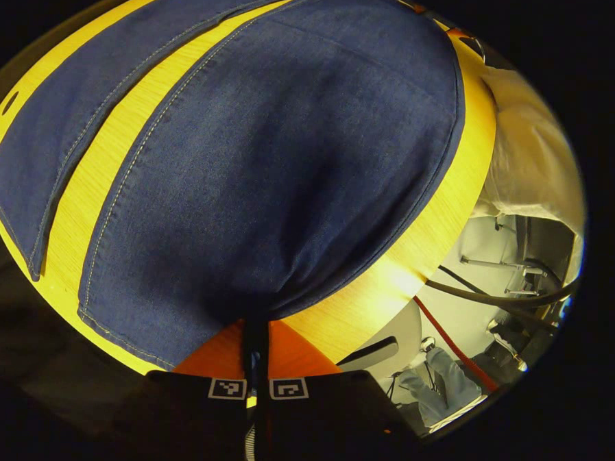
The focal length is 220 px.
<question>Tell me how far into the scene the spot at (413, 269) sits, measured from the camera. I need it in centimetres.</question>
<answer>12.9 cm</answer>
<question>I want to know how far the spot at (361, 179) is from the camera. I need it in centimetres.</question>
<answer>11.0 cm</answer>
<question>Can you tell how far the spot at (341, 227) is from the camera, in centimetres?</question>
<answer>11.4 cm</answer>
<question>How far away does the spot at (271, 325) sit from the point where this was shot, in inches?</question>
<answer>4.4 in</answer>
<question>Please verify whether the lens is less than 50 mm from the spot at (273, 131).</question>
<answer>No</answer>
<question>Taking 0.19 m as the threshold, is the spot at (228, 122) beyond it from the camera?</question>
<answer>No</answer>
